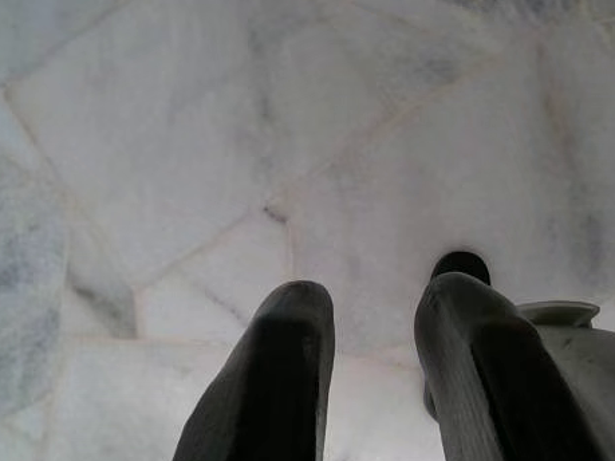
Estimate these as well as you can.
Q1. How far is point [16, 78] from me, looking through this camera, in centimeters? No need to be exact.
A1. About 73 cm

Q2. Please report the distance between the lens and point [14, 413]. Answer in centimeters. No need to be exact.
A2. About 71 cm

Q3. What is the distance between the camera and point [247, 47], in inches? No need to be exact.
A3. About 27 in

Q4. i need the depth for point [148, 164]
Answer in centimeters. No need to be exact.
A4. About 70 cm

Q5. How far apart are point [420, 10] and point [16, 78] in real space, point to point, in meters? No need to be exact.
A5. About 0.51 m

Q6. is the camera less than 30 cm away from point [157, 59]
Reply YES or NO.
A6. NO

